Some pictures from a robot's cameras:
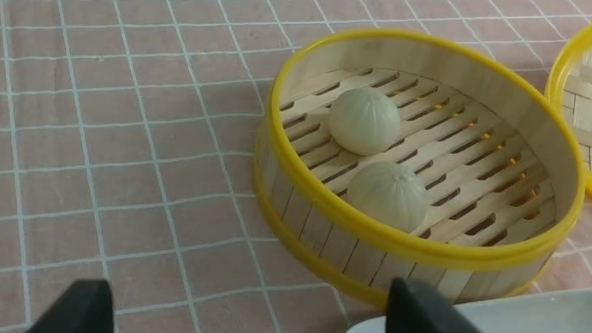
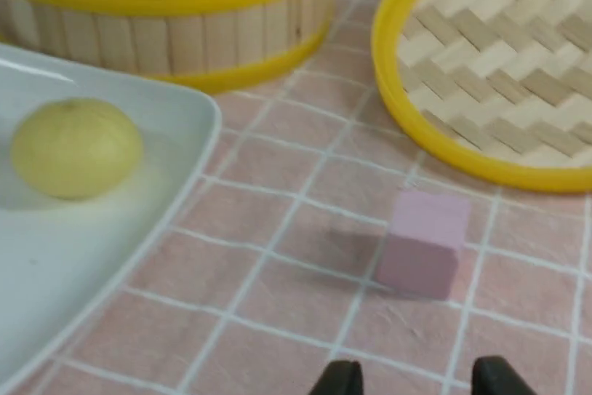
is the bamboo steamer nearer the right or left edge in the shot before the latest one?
Right.

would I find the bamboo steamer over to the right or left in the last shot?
Left.

